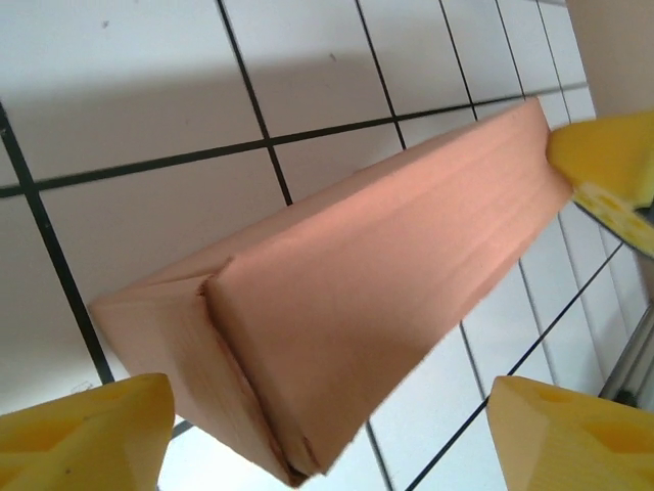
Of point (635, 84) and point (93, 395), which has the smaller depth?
point (93, 395)
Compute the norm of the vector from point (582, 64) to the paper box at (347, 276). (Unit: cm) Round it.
57
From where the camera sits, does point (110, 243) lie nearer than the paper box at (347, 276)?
No
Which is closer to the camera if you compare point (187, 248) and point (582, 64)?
point (187, 248)
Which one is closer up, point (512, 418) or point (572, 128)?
point (512, 418)
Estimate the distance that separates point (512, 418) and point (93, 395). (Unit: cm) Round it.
9
